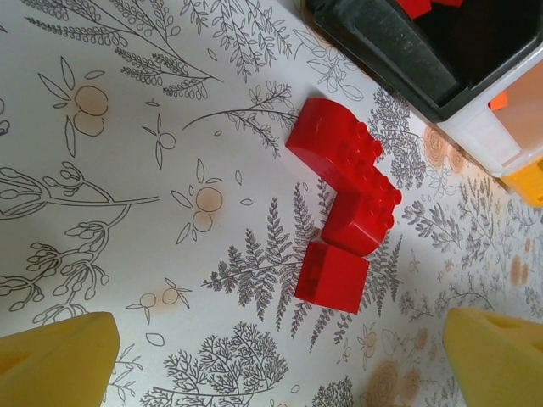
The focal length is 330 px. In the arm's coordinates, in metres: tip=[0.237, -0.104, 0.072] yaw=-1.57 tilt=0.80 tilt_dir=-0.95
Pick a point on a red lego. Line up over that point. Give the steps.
Red lego: at (333, 275)
Spot straight below the gripper: (188, 284)
Error right in the picture ~ 0.074 m
Error up in the picture ~ -0.006 m, after correcting for the viewing angle (in raw pixels, the point is above the landing spot)
Picture right, in the arm's axes = (cos(yaw), sin(yaw)) = (cos(-1.57), sin(-1.57)) = (0.001, -1.000)
Picture up, in the arm's axes = (-sin(yaw), cos(yaw)) = (1.000, 0.001)
Move = error right * picture right + error up * picture up = 0.074 * (0.001, -1.000) + (-0.006) * (1.000, 0.001) = (-0.006, -0.074) m
Target = tip + move = (0.237, -0.104) + (-0.006, -0.074) = (0.231, -0.178) m
Length of the move = sqrt((-0.006)**2 + (-0.074)**2) = 0.074 m
Already lined up (within 0.02 m)? 0.074 >= 0.02, so no
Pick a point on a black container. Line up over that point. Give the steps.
Black container: at (442, 57)
Spot straight below the gripper: (188, 284)
Error right in the picture ~ 0.128 m
Error up in the picture ~ 0.113 m
Picture right, in the arm's axes = (cos(yaw), sin(yaw)) = (cos(-1.57), sin(-1.57)) = (0.001, -1.000)
Picture up, in the arm's axes = (-sin(yaw), cos(yaw)) = (1.000, 0.001)
Move = error right * picture right + error up * picture up = 0.128 * (0.001, -1.000) + 0.113 * (1.000, 0.001) = (0.113, -0.128) m
Target = tip + move = (0.237, -0.104) + (0.113, -0.128) = (0.350, -0.232) m
Length of the move = sqrt(0.113**2 + (-0.128)**2) = 0.171 m
Already lined up (within 0.02 m)? 0.171 >= 0.02, so no
